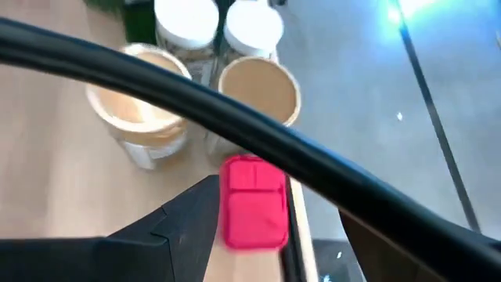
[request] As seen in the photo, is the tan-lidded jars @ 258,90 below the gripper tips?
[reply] No.
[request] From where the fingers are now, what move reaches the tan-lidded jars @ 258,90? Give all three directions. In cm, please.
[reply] Go 0.8 cm left, 2.8 cm up and 7.7 cm forward.
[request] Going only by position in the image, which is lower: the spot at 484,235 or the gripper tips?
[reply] In the image, the spot at 484,235 appears lower than the gripper tips.
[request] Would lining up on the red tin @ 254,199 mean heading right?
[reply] no
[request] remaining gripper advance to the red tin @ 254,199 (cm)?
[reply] Roughly 5.6 cm ahead of the tips.
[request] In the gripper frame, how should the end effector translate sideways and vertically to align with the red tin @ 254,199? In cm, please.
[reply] In the gripper's own frame, pointing the fingers straight at the red tin @ 254,199 calls for a shift of 1.1 cm left and 4.3 cm down.
